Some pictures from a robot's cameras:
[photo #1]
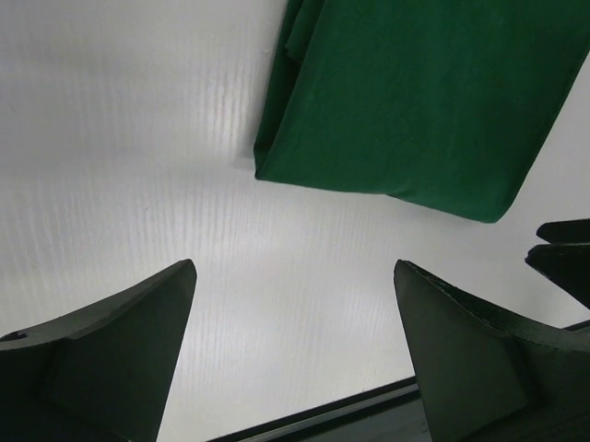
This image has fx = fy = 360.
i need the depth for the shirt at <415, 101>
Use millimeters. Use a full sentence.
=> The z-distance from the camera to the shirt at <415, 101> is 217 millimetres.
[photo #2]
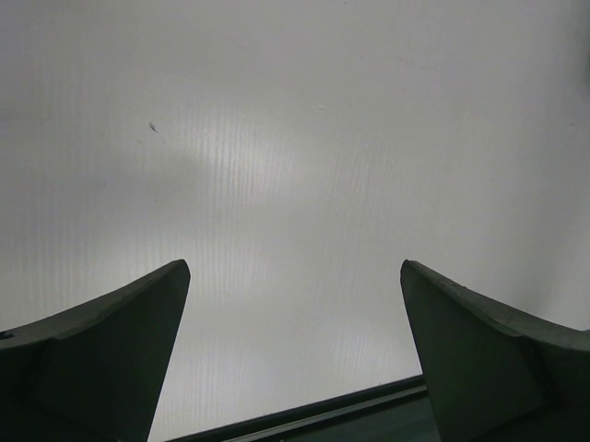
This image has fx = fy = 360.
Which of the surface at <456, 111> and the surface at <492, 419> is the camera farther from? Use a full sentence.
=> Given the surface at <456, 111> and the surface at <492, 419>, the farther one from the lens is the surface at <456, 111>.
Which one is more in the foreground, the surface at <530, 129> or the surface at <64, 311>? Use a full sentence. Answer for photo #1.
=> Comparing the surface at <530, 129> and the surface at <64, 311>, the smaller distance from the camera belongs to the surface at <64, 311>.
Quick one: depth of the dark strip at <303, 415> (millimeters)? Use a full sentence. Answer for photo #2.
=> The dark strip at <303, 415> is at a depth of 389 millimetres.
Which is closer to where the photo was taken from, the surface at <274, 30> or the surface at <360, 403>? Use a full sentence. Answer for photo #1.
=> Of the surface at <274, 30> and the surface at <360, 403>, the lower depth value goes to the surface at <274, 30>.
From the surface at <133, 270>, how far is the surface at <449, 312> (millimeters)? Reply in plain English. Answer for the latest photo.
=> Straight-line distance, the surface at <133, 270> to the surface at <449, 312>: 231 millimetres.
